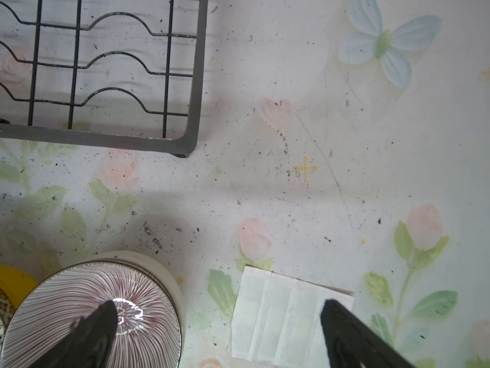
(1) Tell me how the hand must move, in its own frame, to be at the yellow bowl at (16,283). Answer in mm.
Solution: Go 170mm left, 54mm down and 65mm forward.
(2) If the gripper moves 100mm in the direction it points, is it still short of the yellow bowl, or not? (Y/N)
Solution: N.
